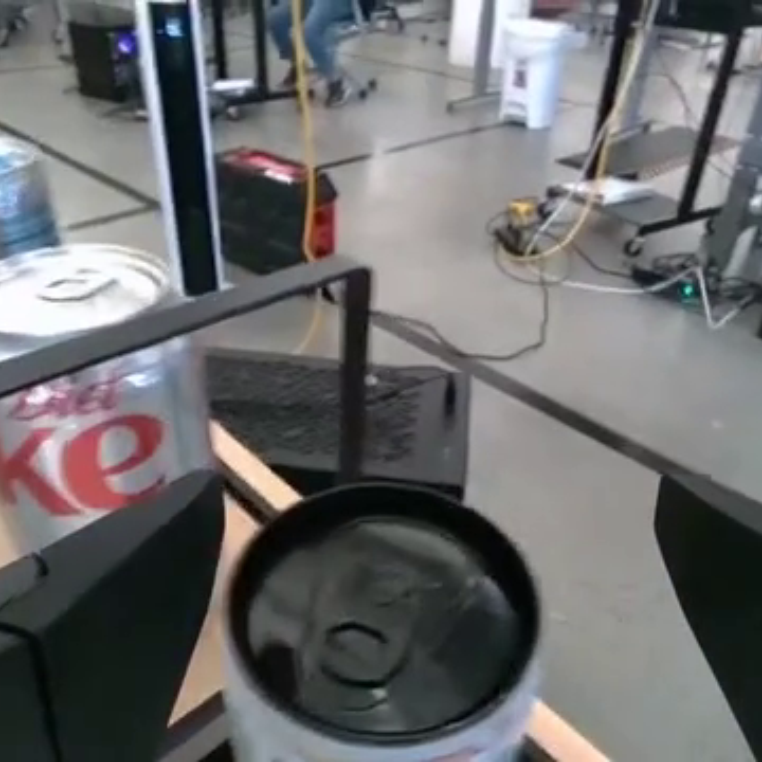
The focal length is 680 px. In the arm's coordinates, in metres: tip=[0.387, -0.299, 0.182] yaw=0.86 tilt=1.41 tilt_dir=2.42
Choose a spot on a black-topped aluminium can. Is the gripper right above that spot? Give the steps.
Black-topped aluminium can: at (384, 606)
Going straight down, the gripper lands at: (437, 592)
Offset right in the picture: about -0.010 m
Offset up in the picture: about -0.003 m
Picture right, in the arm's axes = (cos(yaw), sin(yaw)) = (cos(0.86), sin(0.86)) = (0.652, 0.758)
Picture up, in the arm's axes = (-sin(yaw), cos(yaw)) = (-0.758, 0.652)
Move = offset right * picture right + offset up * picture up = -0.010 * (0.652, 0.758) + (-0.003) * (-0.758, 0.652) = (-0.004, -0.010) m
New position = tip + move = (0.387, -0.299) + (-0.004, -0.010) = (0.383, -0.309) m
Length of the move = sqrt((-0.004)^2 + (-0.010)^2) = 0.011 m
Lined up (within 0.02 m)? 0.011 < 0.02, so yes
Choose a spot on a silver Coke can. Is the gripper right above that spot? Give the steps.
Silver Coke can: at (98, 434)
Going straight down, the gripper lands at: (437, 592)
Offset right in the picture: about -0.083 m
Offset up in the picture: about 0.059 m
Picture right, in the arm's axes = (cos(yaw), sin(yaw)) = (cos(0.86), sin(0.86)) = (0.652, 0.758)
Picture up, in the arm's axes = (-sin(yaw), cos(yaw)) = (-0.758, 0.652)
Move = offset right * picture right + offset up * picture up = -0.083 * (0.652, 0.758) + 0.059 * (-0.758, 0.652) = (-0.099, -0.024) m
New position = tip + move = (0.387, -0.299) + (-0.099, -0.024) = (0.288, -0.323) m
Length of the move = sqrt((-0.099)^2 + (-0.024)^2) = 0.102 m
Lined up (within 0.02 m)? 0.102 >= 0.02, so no
